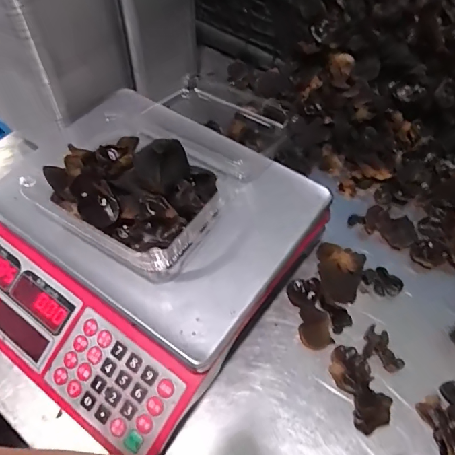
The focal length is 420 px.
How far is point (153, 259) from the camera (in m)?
0.357
